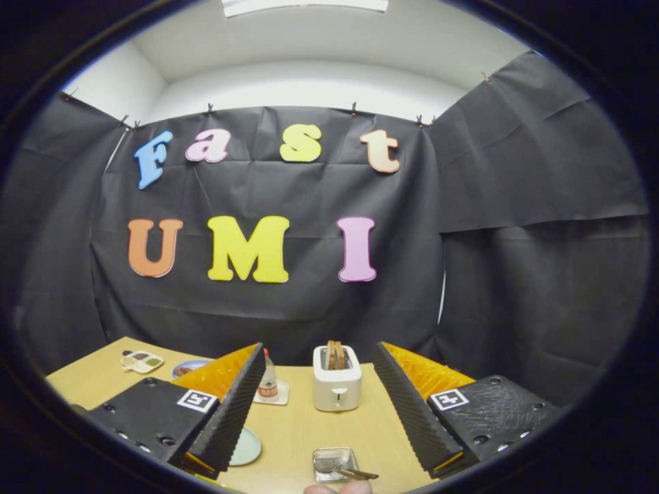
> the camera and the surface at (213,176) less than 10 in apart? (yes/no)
no
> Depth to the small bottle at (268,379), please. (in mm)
about 460 mm
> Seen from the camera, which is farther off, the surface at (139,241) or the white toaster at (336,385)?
the surface at (139,241)
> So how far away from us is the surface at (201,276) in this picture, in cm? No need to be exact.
about 82 cm
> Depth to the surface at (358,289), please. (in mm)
about 903 mm
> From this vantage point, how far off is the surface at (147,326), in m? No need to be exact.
about 0.71 m
